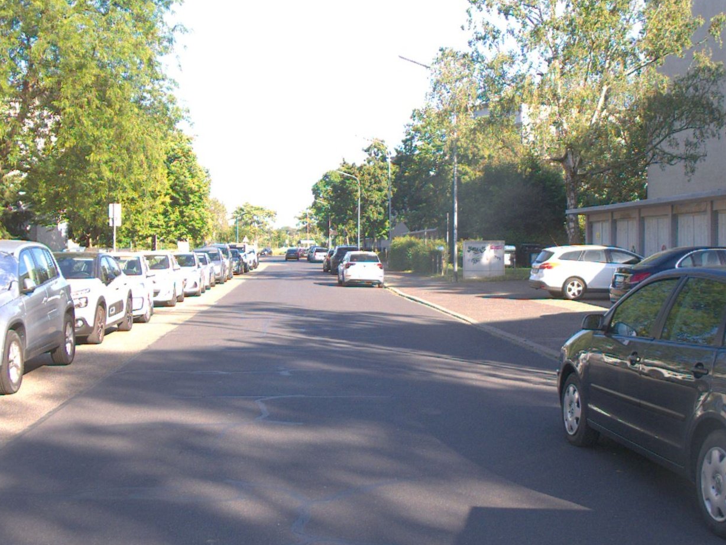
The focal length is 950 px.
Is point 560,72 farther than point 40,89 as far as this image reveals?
Yes

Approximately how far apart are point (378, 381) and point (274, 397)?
184 cm

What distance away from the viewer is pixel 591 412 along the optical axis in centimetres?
765

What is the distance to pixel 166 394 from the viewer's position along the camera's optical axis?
1003cm

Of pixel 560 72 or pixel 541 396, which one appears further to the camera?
pixel 560 72

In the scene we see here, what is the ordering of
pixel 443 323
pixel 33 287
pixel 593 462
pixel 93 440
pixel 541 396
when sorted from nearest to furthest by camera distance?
pixel 593 462, pixel 93 440, pixel 541 396, pixel 33 287, pixel 443 323

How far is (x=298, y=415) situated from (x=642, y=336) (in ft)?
10.8

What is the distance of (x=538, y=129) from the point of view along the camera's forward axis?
36.3 meters

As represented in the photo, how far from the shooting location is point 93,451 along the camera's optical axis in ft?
23.5

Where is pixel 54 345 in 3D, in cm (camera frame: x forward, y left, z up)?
(1189, 387, -88)

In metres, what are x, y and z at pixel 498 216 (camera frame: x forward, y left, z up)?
(61.44, -8.64, 3.39)

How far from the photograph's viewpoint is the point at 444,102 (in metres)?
37.2

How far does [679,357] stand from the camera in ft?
19.9

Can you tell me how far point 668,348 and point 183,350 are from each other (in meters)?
9.55

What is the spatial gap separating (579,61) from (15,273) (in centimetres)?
3442

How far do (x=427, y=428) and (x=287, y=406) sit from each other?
5.29ft

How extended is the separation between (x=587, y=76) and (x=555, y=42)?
2.34m

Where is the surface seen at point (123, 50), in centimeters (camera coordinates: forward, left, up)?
(3321, 847, 746)

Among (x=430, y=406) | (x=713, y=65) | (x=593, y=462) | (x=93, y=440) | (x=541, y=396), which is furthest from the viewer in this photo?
(x=713, y=65)

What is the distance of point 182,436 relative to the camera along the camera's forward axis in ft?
25.2

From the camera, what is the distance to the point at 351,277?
130 feet

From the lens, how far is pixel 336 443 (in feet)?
24.5
